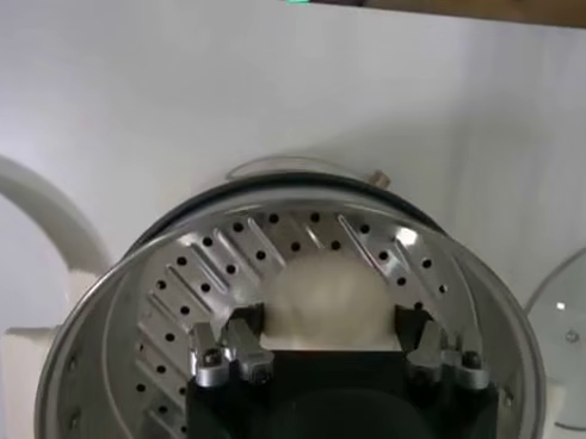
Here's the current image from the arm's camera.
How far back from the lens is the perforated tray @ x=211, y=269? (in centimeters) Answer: ~27.5 centimeters.
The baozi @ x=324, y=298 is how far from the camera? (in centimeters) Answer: ~22.5 centimeters.
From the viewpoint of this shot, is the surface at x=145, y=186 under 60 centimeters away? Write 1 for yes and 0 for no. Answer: 1
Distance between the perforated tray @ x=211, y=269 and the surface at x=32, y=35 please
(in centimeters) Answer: ~27.7 centimeters.
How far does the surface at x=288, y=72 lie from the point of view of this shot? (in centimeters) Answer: ~38.3 centimeters.
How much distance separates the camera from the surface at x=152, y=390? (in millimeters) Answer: ~301 millimeters.
